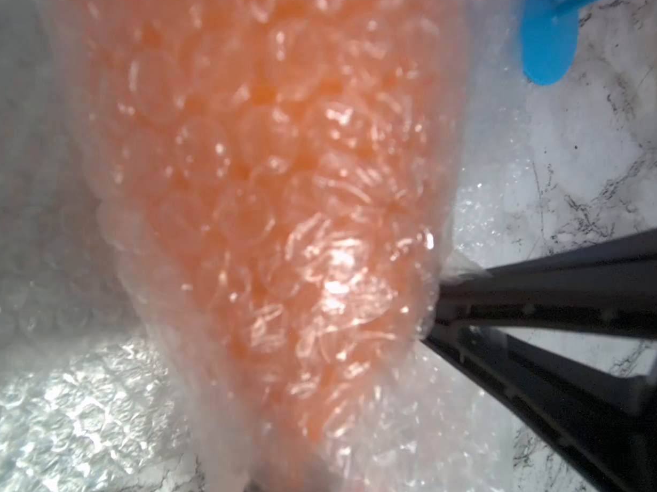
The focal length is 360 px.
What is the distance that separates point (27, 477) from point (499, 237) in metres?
0.263

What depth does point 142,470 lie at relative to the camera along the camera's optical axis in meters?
0.128

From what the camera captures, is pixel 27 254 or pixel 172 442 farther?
pixel 172 442

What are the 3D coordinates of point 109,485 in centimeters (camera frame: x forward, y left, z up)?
(12.1, 8.4, -8.7)

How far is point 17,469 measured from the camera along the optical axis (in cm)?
10.5

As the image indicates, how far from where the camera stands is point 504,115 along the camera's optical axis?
23.6 centimetres

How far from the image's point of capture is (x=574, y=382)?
0.092m

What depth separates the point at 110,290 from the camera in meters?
0.120

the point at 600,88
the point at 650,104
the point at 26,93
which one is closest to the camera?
the point at 26,93

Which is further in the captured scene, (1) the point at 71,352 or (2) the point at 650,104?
(2) the point at 650,104

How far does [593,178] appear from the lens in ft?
0.989

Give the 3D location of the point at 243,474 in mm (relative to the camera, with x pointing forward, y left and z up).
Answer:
(125, 32, -80)

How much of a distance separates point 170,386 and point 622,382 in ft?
0.461

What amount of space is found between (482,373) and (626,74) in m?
0.322

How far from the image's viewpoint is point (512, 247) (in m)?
0.251

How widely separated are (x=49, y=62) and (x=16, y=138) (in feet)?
0.084

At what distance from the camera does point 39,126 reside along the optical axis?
108mm

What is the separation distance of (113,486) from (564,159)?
32.2 centimetres

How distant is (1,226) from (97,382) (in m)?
0.059

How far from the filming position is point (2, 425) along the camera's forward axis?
103 millimetres

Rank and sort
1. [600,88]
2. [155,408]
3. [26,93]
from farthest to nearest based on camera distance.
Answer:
1. [600,88]
2. [155,408]
3. [26,93]

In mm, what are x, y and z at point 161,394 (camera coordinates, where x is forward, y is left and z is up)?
(131, 67, -56)
